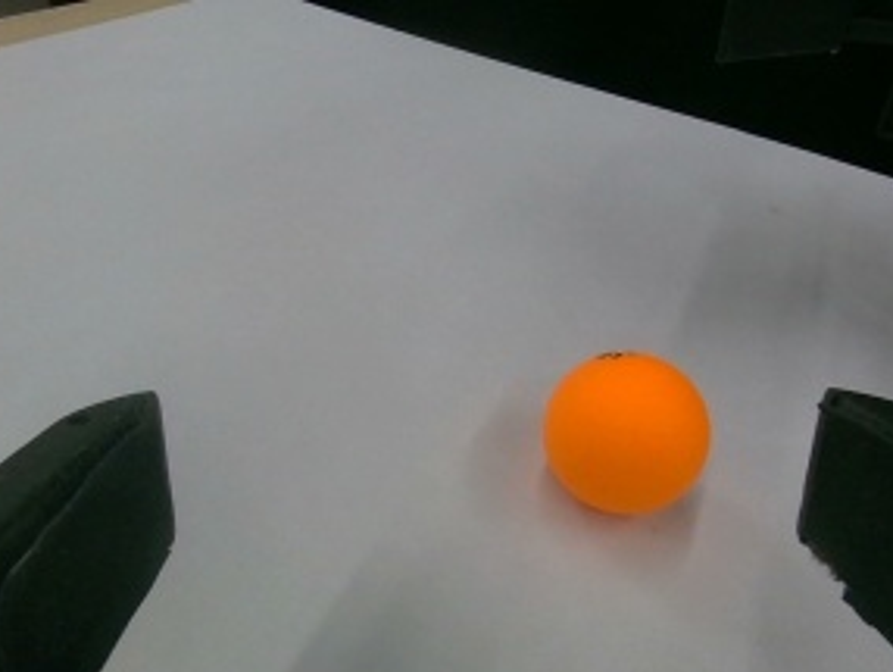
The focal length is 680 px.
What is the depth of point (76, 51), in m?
0.36
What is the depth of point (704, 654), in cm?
15.2
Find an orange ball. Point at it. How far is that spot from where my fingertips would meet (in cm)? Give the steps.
Where the fingertips would meet: pixel (473, 420), depth ≈ 11.4 cm
Orange ball: pixel (629, 414), depth ≈ 15.6 cm
Forward = object depth − fingertip depth = 15.6 − 11.4 = 4.2 cm
Right of the fingertips ≈ 3.9 cm
Down from the fingertips ≈ 0.1 cm
Distance = √(forward² + right² + down²) = √(4.2² + 3.9² + 0.1²) = 5.7 cm
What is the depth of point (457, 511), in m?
0.17
